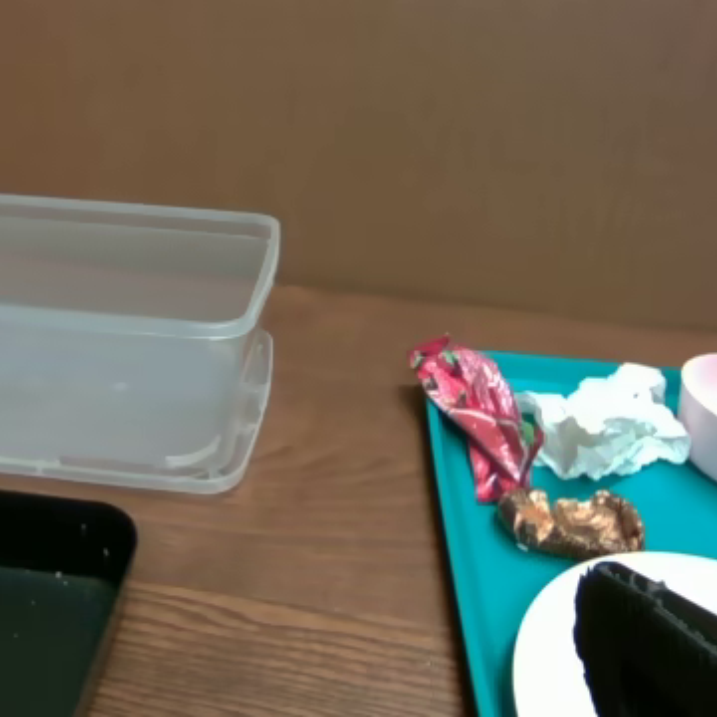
Would shifting the gripper slightly leftward, as seen by the camera, bring it nearer to the red wrapper?
no

To get rid of the white napkin @ (610, 425) with a single half-width crop, which side should I cut away, right or left?
right

Suppose a grasp at the current spot misses the red wrapper. Seen from the camera, which side of the empty grasp is the red wrapper on, right or left?
right

